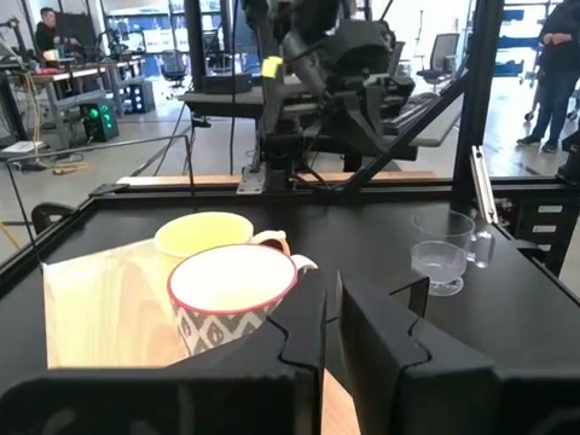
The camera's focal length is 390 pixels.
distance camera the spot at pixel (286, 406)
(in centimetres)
3.6 centimetres

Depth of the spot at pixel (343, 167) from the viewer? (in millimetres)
1061 millimetres

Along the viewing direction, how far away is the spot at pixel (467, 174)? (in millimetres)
755 millimetres

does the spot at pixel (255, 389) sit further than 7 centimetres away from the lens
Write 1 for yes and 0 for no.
0

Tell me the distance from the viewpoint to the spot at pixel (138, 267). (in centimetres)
47.2 centimetres

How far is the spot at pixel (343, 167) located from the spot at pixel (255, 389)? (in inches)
41.3 inches

